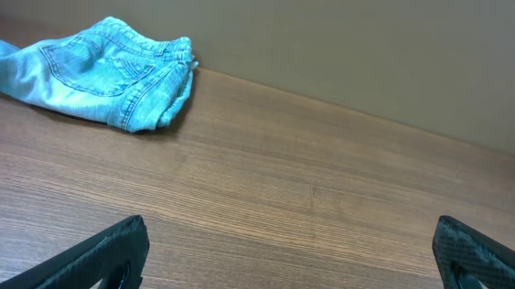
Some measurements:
Q1. For alignment with the blue garment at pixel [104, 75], what lateral step should the arm take in cm? Round it.
A1. 27 cm to the left

Q2. Along the viewing direction, how far away is the blue garment in cm? Round it.
A2. 42 cm

